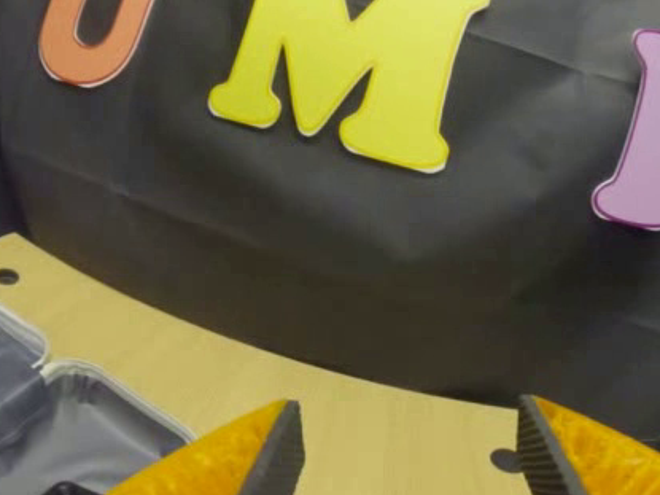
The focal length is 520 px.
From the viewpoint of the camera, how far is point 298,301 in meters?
0.833

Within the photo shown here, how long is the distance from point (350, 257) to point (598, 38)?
531 millimetres

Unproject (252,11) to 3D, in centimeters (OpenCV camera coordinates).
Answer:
(-13.1, -41.2, 73.5)

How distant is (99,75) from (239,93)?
28.9 centimetres

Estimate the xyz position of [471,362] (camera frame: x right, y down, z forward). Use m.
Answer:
(0.226, 0.211, 0.807)

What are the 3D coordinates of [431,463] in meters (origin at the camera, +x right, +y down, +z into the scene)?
(0.128, 0.329, 0.635)

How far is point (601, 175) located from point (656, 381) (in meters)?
0.453

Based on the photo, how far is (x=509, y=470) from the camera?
64.2cm

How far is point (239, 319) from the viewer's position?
0.868 m

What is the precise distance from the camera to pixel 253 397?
0.703m

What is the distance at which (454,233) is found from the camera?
2.386 feet

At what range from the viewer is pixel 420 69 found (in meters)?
0.704

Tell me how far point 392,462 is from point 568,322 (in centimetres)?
37.8

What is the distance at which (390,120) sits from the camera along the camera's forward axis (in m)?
0.727

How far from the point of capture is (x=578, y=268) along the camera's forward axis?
2.407 feet

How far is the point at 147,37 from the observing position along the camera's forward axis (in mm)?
768

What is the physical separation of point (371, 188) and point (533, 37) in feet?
1.152

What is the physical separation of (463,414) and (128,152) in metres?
0.730
